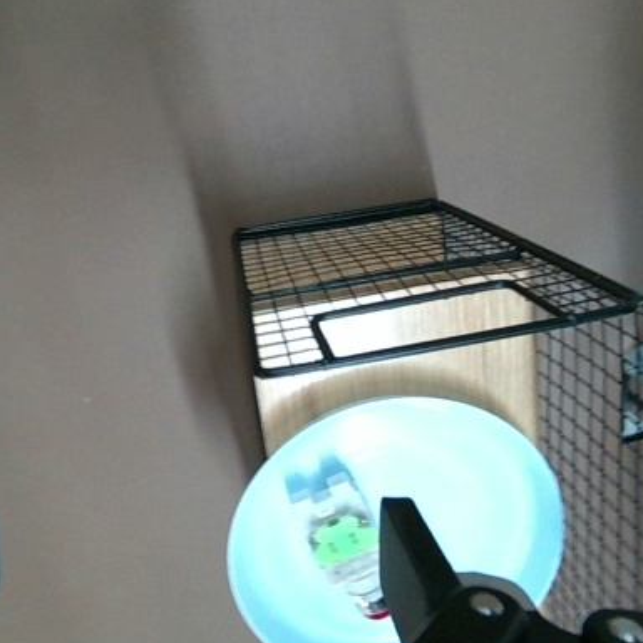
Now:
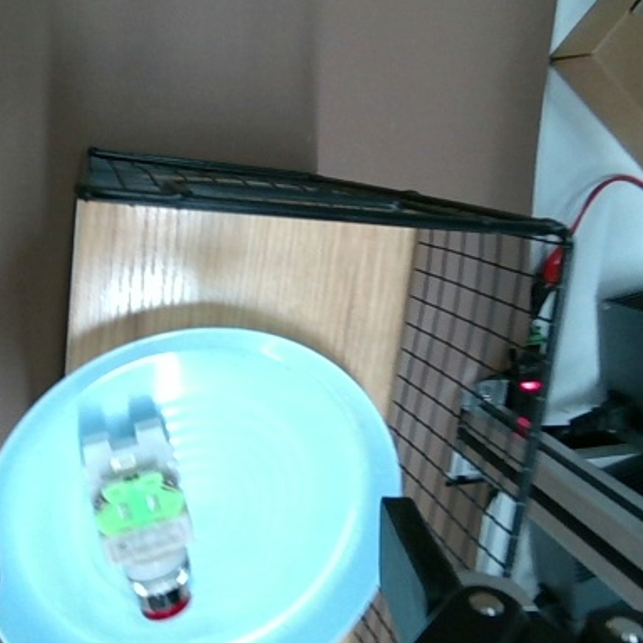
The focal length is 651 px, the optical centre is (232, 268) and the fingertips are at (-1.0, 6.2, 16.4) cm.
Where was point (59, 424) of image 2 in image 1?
[271, 490]
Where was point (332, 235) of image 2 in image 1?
[455, 299]
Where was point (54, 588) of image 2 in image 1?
[295, 602]
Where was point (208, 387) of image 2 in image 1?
[379, 438]
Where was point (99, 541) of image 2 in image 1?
[320, 570]
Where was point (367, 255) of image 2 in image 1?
[490, 307]
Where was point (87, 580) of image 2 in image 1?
[317, 594]
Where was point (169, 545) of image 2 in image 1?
[373, 566]
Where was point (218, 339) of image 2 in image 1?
[379, 405]
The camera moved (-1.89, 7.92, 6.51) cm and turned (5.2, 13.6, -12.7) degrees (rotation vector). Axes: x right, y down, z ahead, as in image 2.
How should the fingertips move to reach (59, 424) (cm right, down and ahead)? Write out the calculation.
Same point in image 1: (271, 490)
Lens distortion: small
With the camera's turn undone = (271, 490) rotated by (-5.2, -13.6, 12.7) degrees = (55, 550)
Shift in y = 550 − 424 = 126 px
Pixels from centre = 550 − 268 = 282 px
Depth = (focal length × move down − pixels from centre × move ahead) ÷ shift = (651 × 7.92 − 282 × 6.51) ÷ 126 = (5155.92 − 1835.82) ÷ 126 = 3320.1 ÷ 126 = 26.3 cm
Right of the camera = (x − centre x) × depth ÷ focal length = (59 − 232) × 26.3 ÷ 651 = -7.0 cm
Down from the camera = (y − centre y) × depth ÷ focal length = (424 − 268) × 26.3 ÷ 651 = 6.3 cm
From the fingertips = (right, down, depth) − fingertips = (-7.0, 6.3, 26.3) − (-1.0, 6.2, 16.4) = (-6.0, 0.1, 9.9) cm
Between the fingers? no
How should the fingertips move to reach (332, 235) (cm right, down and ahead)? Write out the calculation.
Same point in image 1: (455, 299)
Lens distortion: small
With the camera's turn undone = (455, 299) rotated by (-5.2, -13.6, 12.7) degrees = (277, 385)
Shift in y = 385 − 235 = 150 px
Pixels from centre = 385 − 268 = 117 px
Depth = (focal length × move down − pixels from centre × move ahead) ÷ shift = (651 × 7.92 − 117 × 6.51) ÷ 150 = (5155.92 − 761.67) ÷ 150 = 4394.25 ÷ 150 = 29.3 cm
Right of the camera = (x − centre x) × depth ÷ focal length = (332 − 232) × 29.3 ÷ 651 = 4.5 cm
Down from the camera = (y − centre y) × depth ÷ focal length = (235 − 268) × 29.3 ÷ 651 = -1.5 cm
From the fingertips = (right, down, depth) − fingertips = (4.5, -1.5, 29.3) − (-1.0, 6.2, 16.4) = (5.5, -7.7, 12.9) cm
Between the fingers? no
